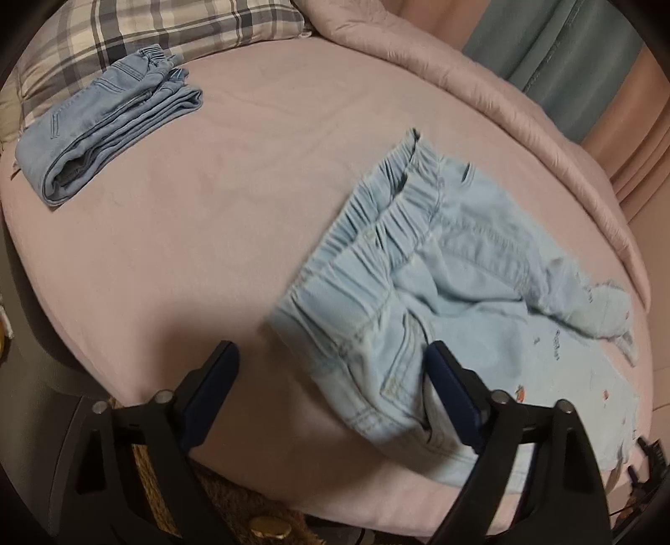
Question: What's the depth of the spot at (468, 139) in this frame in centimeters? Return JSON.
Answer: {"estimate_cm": 34.0}

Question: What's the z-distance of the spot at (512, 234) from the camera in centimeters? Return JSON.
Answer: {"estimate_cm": 17.2}

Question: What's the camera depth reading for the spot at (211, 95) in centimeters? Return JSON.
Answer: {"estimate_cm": 22.3}

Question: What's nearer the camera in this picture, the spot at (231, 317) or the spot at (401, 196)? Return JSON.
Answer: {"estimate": "spot at (231, 317)"}

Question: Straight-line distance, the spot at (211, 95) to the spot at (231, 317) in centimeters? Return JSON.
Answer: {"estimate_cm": 27.2}

